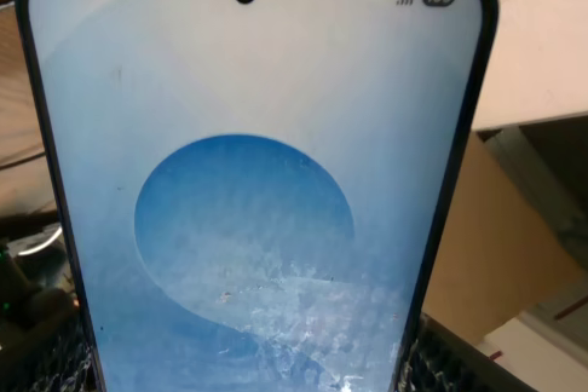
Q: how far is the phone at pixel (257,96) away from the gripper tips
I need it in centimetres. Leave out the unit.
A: 5.9
